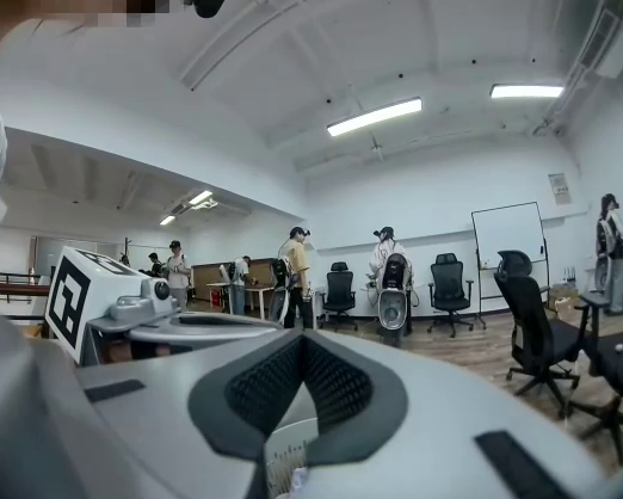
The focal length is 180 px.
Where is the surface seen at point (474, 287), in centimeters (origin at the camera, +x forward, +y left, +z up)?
(227.3, -257.9, -60.9)

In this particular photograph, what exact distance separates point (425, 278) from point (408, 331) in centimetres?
93.5

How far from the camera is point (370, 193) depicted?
3.196m

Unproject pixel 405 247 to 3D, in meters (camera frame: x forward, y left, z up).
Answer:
(2.928, -1.623, 0.026)

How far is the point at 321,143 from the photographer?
113.97 inches

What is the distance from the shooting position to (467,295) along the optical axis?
230.1 centimetres

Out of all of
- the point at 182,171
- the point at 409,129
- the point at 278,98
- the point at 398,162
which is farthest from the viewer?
the point at 398,162

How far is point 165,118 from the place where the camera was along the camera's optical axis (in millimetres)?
1259

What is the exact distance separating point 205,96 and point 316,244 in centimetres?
310.2

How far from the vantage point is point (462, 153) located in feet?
7.777

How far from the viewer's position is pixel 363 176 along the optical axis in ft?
10.691

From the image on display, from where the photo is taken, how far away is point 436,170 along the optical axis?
2.625 metres

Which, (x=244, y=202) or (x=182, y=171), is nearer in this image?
(x=182, y=171)

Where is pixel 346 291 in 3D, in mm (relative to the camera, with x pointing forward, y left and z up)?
(3212, -640, -774)

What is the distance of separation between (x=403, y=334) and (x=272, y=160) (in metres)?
3.398

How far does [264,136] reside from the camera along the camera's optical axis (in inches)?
103.75

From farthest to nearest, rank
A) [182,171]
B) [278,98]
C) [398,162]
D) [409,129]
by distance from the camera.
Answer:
[398,162] → [409,129] → [278,98] → [182,171]

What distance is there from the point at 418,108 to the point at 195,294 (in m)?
7.464

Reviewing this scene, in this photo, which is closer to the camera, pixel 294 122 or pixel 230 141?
pixel 230 141

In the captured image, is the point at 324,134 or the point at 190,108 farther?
the point at 324,134

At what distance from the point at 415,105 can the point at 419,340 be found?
2859 millimetres

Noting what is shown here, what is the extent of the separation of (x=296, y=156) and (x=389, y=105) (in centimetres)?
198.6

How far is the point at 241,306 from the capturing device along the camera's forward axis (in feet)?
12.799
